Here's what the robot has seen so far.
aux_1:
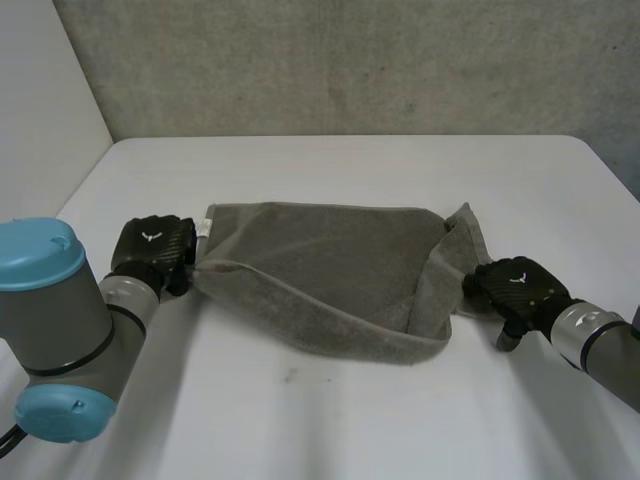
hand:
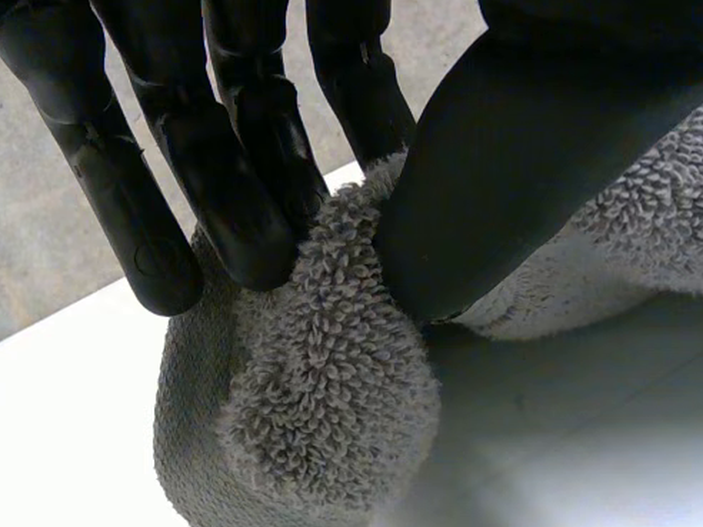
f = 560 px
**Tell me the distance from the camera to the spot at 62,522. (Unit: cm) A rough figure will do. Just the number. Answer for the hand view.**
26

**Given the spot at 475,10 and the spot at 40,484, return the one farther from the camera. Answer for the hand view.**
spot at 475,10

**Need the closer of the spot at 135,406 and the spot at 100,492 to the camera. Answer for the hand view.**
spot at 100,492

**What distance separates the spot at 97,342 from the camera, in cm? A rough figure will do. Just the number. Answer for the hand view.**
49

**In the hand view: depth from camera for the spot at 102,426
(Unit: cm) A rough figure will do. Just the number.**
34

